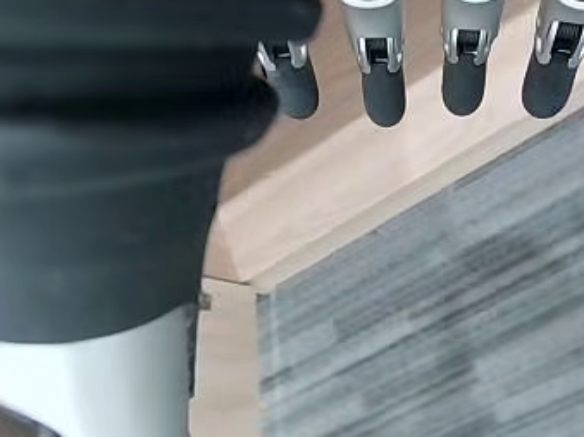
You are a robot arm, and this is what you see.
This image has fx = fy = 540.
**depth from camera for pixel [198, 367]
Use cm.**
Approx. 59.0 centimetres

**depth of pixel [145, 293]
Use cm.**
Approx. 7.0 centimetres

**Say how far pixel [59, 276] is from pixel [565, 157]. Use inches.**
Approx. 25.8 inches

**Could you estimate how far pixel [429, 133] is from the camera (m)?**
Approx. 0.634 metres

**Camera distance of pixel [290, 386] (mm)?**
Approx. 725 millimetres

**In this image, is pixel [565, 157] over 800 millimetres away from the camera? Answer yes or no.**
No

